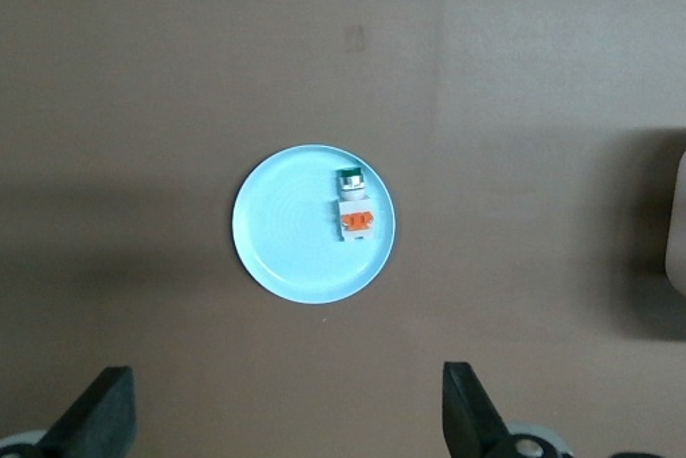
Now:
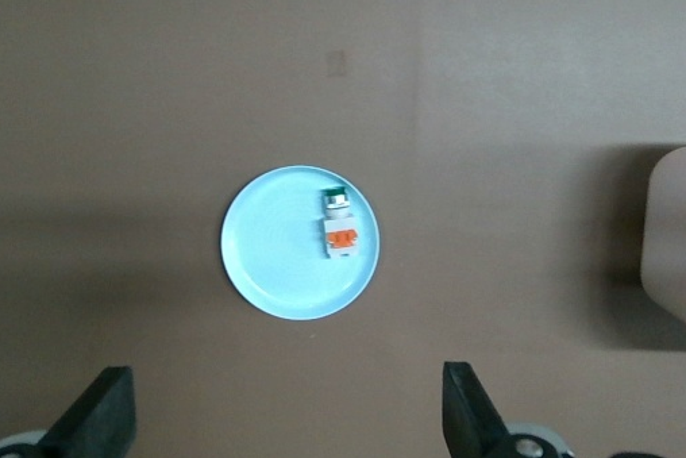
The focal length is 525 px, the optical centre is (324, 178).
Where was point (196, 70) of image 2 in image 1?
[208, 44]
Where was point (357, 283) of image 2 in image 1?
[371, 267]
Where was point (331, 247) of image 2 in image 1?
[345, 230]
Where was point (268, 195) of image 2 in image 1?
[280, 174]
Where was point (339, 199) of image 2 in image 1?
[355, 180]
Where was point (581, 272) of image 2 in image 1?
[603, 260]
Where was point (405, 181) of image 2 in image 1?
[423, 163]
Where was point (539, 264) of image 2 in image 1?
[560, 250]
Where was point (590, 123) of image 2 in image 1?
[618, 105]
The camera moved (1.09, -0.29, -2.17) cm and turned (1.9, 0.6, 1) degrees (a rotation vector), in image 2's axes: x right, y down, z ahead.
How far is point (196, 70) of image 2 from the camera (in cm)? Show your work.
Match in image 1: (208, 44)
Lens distortion: small
Corrected for the turn = (208, 44) rotated by (-1.9, -0.6, -1) degrees = (201, 64)
Disparity in y = 64 - 70 = -6 px, too small to triangulate
Depth ≈ 61.1 cm
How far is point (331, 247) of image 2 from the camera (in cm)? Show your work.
Match in image 1: (345, 230)
Lens distortion: small
Corrected for the turn = (345, 230) rotated by (-1.9, -0.6, -1) degrees = (341, 247)
Disparity in x = 341 - 331 = 10 px
Pixels from centre = 341 - 324 = 17 px
Depth = (focal length · move right - pixels from centre · move ahead) / disparity = (525 · 1.09 - 17 · (-2.17)) / 10 = (572.25 - (-36.89)) / 10 = 609.14 / 10 = 60.9 cm
